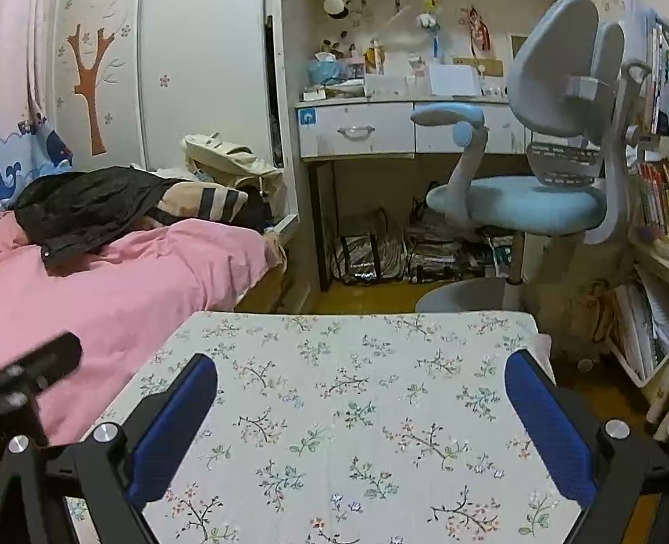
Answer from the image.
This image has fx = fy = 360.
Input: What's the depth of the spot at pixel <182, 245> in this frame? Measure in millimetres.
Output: 716 millimetres.
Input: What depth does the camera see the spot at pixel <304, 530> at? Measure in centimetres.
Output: 22 centimetres.
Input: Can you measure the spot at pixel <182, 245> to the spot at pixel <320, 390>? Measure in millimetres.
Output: 494 millimetres.
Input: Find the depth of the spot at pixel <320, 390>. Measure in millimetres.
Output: 379 millimetres.
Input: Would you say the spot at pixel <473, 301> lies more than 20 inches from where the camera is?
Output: Yes.
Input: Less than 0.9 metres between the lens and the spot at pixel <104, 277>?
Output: Yes.
